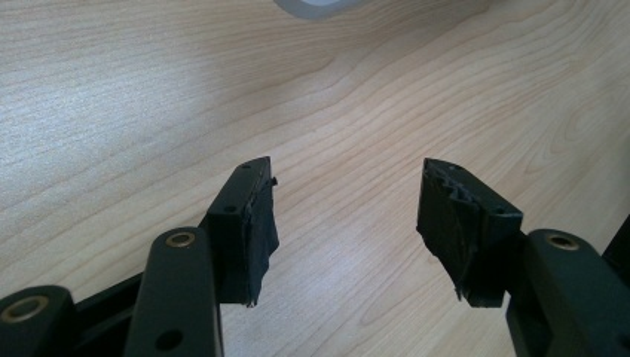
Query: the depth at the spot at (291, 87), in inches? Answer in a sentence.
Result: The z-distance from the camera to the spot at (291, 87) is 6.1 inches.
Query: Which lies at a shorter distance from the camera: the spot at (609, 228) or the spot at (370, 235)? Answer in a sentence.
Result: The nearer to the camera, of the spot at (609, 228) and the spot at (370, 235), is the spot at (370, 235).
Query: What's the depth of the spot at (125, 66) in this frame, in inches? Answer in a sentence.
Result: Looking through the camera, the spot at (125, 66) is about 4.8 inches away.
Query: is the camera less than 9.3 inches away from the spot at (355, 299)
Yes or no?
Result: Yes.
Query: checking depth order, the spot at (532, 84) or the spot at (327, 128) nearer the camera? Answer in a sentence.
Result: Comparing the spot at (532, 84) and the spot at (327, 128), the smaller distance from the camera belongs to the spot at (327, 128).
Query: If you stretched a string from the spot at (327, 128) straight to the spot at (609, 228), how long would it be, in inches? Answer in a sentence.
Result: The distance from the spot at (327, 128) to the spot at (609, 228) is 13.6 inches.
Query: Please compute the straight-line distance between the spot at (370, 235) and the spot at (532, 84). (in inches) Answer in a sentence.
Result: distance from the spot at (370, 235) to the spot at (532, 84) is roughly 8.2 inches
